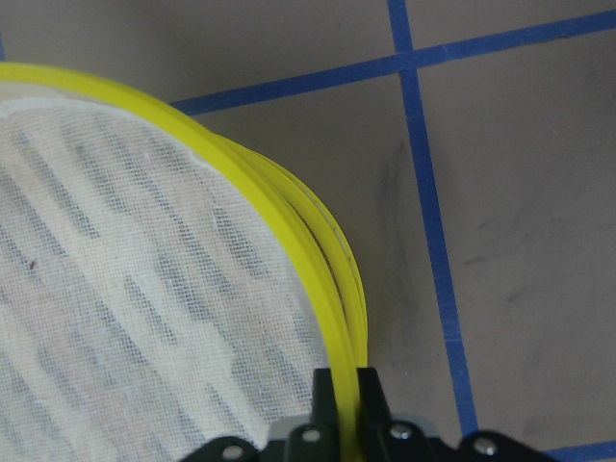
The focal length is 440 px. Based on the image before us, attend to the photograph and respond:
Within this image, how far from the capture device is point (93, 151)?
0.535 feet

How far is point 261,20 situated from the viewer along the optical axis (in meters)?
0.26

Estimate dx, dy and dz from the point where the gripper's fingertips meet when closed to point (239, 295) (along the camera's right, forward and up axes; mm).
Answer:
(-38, 4, 35)

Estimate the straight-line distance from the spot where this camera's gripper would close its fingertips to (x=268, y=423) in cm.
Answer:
3.0

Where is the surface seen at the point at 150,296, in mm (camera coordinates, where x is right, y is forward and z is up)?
(-61, 166, -26)

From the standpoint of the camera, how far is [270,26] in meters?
0.26

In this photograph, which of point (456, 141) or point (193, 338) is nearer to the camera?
point (193, 338)

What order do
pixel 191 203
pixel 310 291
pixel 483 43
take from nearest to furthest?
pixel 310 291 → pixel 191 203 → pixel 483 43

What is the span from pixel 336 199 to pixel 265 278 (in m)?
0.11

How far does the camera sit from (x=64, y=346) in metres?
0.17

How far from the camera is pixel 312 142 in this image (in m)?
0.26

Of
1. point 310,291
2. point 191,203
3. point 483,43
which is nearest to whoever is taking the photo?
point 310,291

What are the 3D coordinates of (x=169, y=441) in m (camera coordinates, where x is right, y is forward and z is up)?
(-0.054, 0.166, -0.080)

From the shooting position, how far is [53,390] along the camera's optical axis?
16.7 centimetres

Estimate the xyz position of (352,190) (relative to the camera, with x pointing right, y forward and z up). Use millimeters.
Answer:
(22, 257, 22)

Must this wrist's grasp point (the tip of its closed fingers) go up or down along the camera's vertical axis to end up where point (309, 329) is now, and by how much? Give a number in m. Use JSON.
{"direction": "up", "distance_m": 0.024}

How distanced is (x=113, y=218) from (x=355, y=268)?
5.31 inches

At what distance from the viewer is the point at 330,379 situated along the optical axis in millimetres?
146

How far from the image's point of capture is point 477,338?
0.26 m

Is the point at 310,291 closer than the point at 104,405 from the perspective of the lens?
Yes

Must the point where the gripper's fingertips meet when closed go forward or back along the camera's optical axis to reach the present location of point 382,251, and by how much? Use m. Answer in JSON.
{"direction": "forward", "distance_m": 0.097}

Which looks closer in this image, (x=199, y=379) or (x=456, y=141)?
(x=199, y=379)

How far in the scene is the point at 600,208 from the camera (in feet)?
0.81

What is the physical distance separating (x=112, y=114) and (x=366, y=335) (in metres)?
0.16

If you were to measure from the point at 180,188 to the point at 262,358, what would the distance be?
2.72 inches

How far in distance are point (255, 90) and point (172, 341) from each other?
0.15 m

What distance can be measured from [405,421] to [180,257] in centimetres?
9.6
